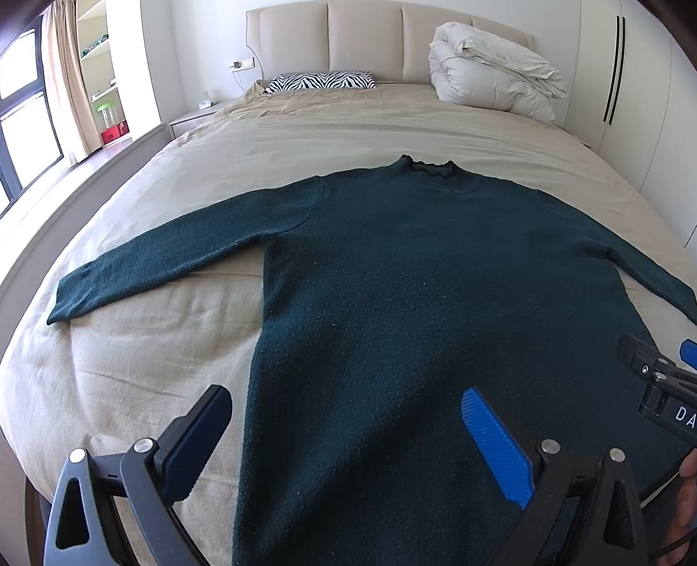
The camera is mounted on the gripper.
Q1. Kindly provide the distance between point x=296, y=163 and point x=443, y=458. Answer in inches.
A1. It's about 18.3 inches.

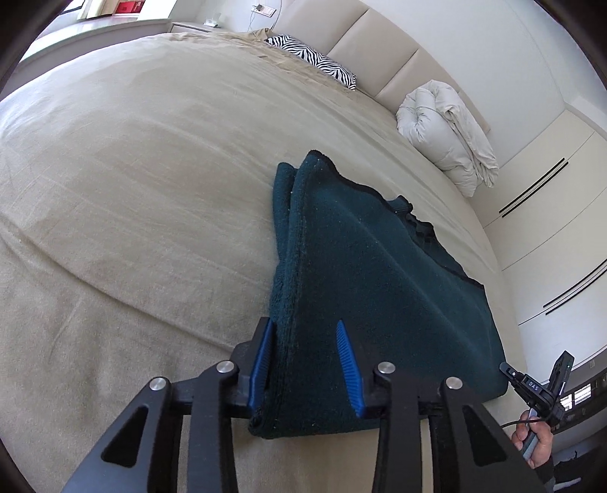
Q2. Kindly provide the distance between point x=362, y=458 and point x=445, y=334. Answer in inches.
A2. It's about 5.8 inches.

